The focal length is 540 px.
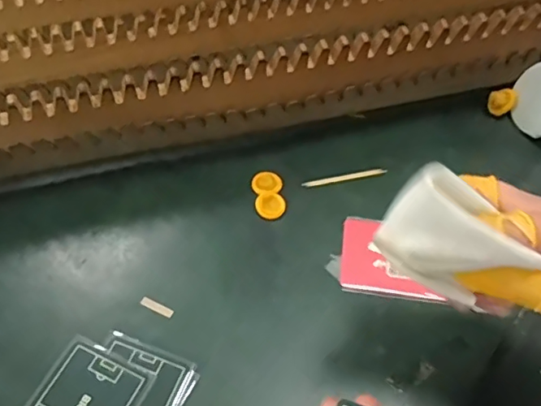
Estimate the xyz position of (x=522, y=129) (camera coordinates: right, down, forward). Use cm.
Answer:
(19.6, -5.6, 43.0)

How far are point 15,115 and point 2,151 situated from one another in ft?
0.10

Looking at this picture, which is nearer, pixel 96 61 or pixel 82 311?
pixel 82 311

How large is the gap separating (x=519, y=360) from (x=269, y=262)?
0.563 ft

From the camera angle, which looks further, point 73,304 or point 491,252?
point 73,304

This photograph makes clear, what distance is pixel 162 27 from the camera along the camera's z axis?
37.8 centimetres

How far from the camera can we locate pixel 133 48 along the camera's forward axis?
379 millimetres

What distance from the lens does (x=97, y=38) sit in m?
0.37

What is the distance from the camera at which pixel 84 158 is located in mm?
374

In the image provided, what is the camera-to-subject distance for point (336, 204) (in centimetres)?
39.1

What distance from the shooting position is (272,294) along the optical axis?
13.58 inches

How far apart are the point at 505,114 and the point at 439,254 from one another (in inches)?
9.90

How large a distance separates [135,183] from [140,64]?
8.4 cm

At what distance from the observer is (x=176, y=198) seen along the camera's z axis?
386 millimetres

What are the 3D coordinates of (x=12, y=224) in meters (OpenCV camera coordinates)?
(-0.176, 0.015, 0.361)

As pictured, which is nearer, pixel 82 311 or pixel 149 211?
pixel 82 311

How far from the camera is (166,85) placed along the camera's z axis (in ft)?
1.14

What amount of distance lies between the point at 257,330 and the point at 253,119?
14.8cm

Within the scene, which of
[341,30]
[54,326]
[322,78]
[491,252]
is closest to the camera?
[491,252]

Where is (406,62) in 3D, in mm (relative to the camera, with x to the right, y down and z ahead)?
(94, -96, 385)

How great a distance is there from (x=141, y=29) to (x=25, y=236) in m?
0.16

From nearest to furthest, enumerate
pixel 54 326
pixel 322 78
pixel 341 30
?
pixel 54 326 → pixel 322 78 → pixel 341 30

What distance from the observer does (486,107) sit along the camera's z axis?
438 millimetres
